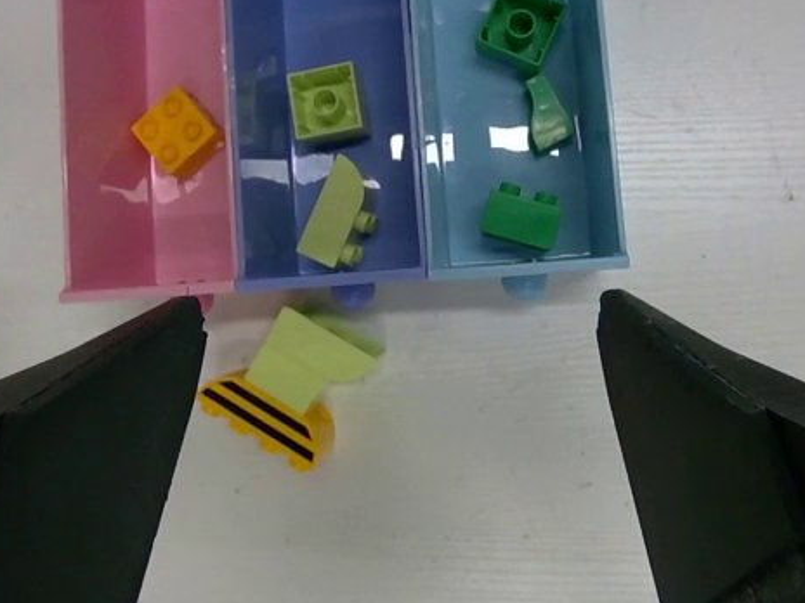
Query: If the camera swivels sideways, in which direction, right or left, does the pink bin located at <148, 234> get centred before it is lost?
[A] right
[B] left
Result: [B]
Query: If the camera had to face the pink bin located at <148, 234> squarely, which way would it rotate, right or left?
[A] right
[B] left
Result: [B]
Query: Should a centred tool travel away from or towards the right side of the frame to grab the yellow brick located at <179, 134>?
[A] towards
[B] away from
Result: [B]
